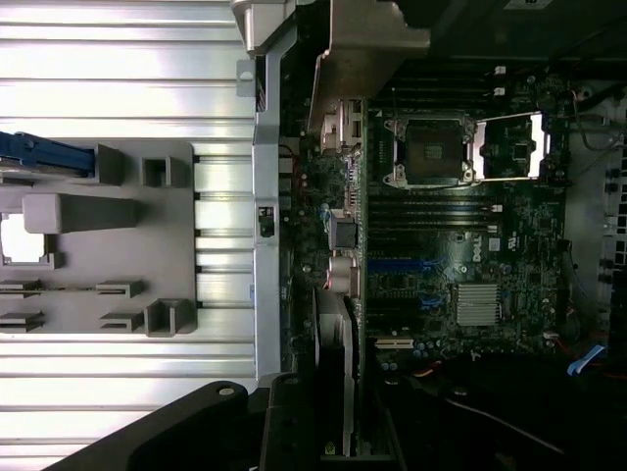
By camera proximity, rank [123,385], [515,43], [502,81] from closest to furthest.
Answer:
[515,43] → [502,81] → [123,385]

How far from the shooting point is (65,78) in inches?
16.00

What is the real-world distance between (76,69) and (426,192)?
392 millimetres

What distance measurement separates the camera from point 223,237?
420 millimetres

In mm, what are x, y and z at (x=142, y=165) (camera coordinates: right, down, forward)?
(-164, -72, 370)

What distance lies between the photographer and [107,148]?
38.2cm

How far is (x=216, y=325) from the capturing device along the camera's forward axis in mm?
428

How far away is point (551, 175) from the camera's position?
1.311ft

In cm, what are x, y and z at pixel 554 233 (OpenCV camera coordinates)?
(25.7, -0.8, 40.6)

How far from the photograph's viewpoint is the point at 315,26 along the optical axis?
0.316 metres

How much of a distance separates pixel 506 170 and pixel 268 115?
27.0 cm

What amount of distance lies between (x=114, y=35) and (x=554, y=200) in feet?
1.628

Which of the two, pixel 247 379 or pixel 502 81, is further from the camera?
pixel 247 379

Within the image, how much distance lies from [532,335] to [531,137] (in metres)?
0.209

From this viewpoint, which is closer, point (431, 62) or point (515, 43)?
point (515, 43)

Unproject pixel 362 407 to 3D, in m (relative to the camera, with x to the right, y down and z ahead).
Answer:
(0.016, 0.052, 0.119)

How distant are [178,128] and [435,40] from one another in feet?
0.884

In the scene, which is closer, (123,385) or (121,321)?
(121,321)

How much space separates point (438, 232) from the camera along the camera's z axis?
1.321ft

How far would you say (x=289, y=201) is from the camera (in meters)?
0.384

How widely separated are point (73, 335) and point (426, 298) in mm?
391

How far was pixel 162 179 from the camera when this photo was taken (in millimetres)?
397

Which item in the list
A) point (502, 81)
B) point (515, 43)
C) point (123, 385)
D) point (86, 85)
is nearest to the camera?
point (515, 43)
